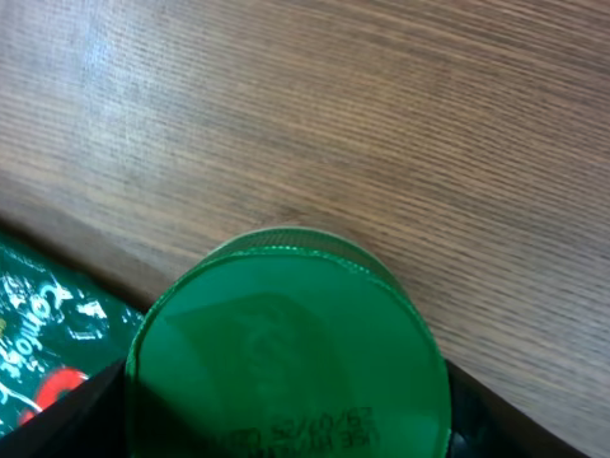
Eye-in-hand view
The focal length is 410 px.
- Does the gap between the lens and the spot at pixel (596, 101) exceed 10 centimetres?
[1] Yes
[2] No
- [1] Yes
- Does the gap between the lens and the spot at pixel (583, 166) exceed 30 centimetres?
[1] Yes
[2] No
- [2] No
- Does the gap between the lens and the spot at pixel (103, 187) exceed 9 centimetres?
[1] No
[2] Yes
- [2] Yes
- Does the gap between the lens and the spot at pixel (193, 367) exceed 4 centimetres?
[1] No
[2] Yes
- [2] Yes
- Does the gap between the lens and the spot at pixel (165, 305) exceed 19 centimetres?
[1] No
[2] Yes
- [1] No
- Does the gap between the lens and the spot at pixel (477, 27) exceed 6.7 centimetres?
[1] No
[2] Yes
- [2] Yes
